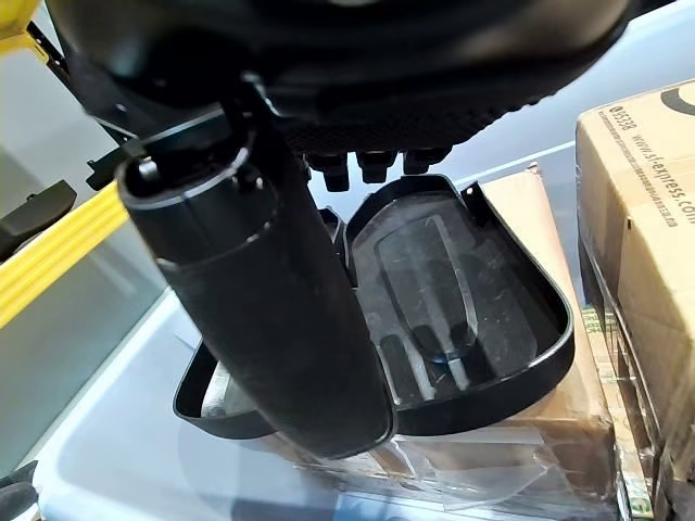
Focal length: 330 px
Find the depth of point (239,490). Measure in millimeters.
313 mm.
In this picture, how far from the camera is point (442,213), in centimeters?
30.6 cm.
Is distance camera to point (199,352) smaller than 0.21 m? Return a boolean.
False
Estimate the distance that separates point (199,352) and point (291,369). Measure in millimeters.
266 mm.
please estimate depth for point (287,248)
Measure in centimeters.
6.6 cm.
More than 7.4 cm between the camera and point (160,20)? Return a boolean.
False
